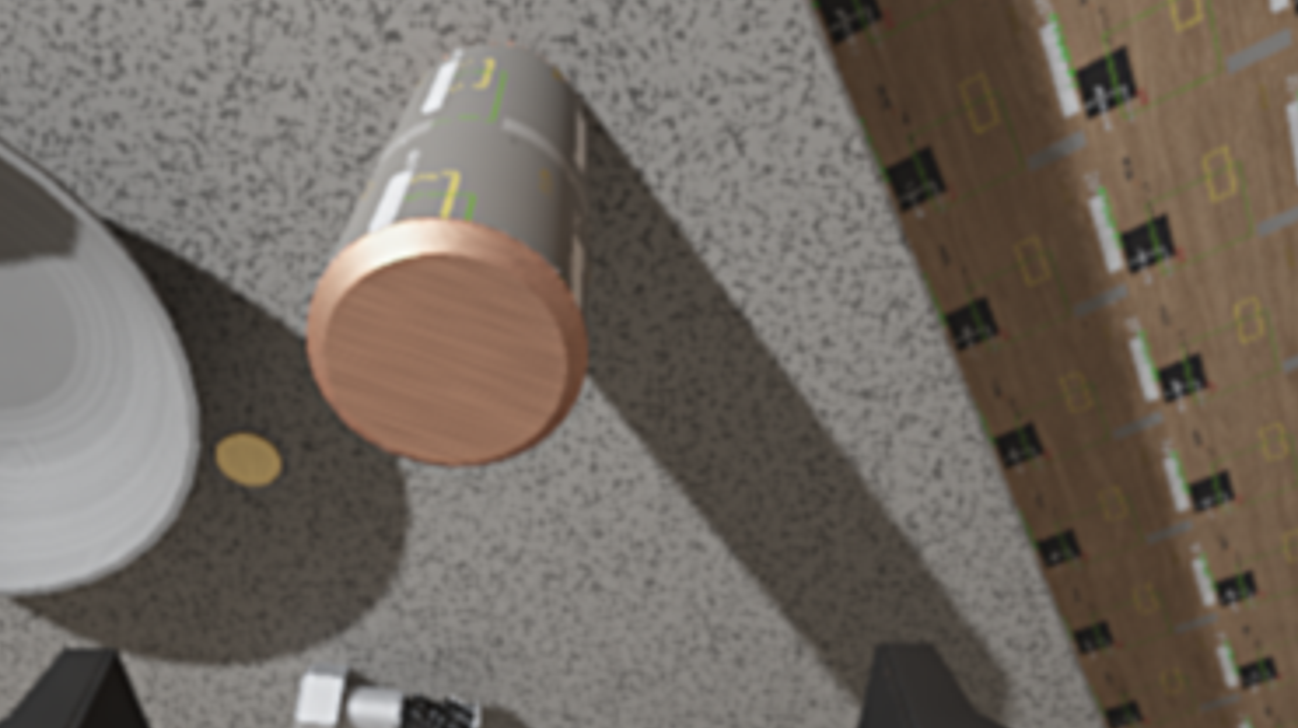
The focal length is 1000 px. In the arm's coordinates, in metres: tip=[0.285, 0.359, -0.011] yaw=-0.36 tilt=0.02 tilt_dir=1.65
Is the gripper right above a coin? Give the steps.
Coin: at (250, 456)
Going straight down, the gripper lands at: (534, 358)
Offset right in the picture: about -0.113 m
Offset up in the picture: about -0.115 m
Picture right, in the arm's axes = (cos(yaw), sin(yaw)) = (cos(-0.36), sin(-0.36)) = (0.936, -0.352)
Picture up, in the arm's axes = (-sin(yaw), cos(yaw)) = (0.352, 0.936)
Move = offset right * picture right + offset up * picture up = -0.113 * (0.936, -0.352) + (-0.115) * (0.352, 0.936) = (-0.146, -0.068) m
New position = tip + move = (0.285, 0.359) + (-0.146, -0.068) = (0.139, 0.291) m
Distance to move = sqrt((-0.146)^2 + (-0.068)^2) = 0.161 m
Lined up (within 0.02 m)? 0.161 >= 0.02, so no
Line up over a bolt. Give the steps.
Bolt: at (372, 712)
Going straight down, the gripper lands at: (534, 358)
Offset right in the picture: about -0.081 m
Offset up in the picture: about -0.230 m
Picture right, in the arm's axes = (cos(yaw), sin(yaw)) = (cos(-0.36), sin(-0.36)) = (0.936, -0.352)
Picture up, in the arm's axes = (-sin(yaw), cos(yaw)) = (0.352, 0.936)
Move = offset right * picture right + offset up * picture up = -0.081 * (0.936, -0.352) + (-0.230) * (0.352, 0.936) = (-0.157, -0.187) m
New position = tip + move = (0.285, 0.359) + (-0.157, -0.187) = (0.128, 0.172) m
Distance to move = sqrt((-0.157)^2 + (-0.187)^2) = 0.244 m
Lined up before moving (within 0.02 m)? 0.244 >= 0.02, so no
